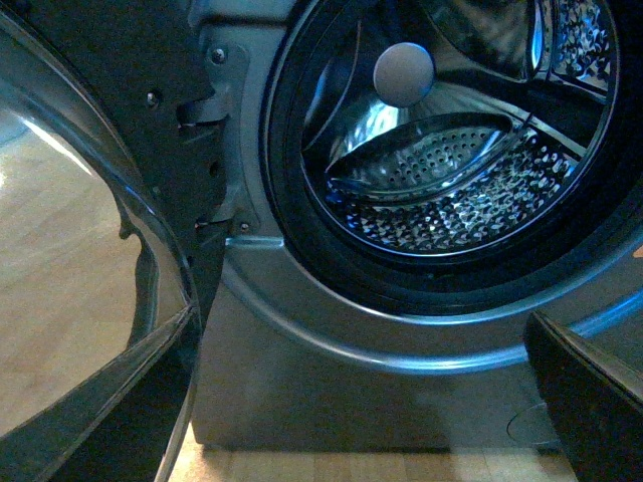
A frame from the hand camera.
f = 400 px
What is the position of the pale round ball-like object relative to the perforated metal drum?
The pale round object appears in front of the perforated metal drum, near the top of the opening.

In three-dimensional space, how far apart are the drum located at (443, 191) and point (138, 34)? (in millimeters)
Looks like 606 mm.

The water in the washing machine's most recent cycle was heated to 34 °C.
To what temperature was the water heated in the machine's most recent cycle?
34 °C.

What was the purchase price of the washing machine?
The photo cannot show this.

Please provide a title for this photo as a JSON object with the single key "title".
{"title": "Gripper Facing an Open Front-Loading Washing Machine"}

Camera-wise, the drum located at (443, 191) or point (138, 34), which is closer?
Point (138, 34) is nearer.

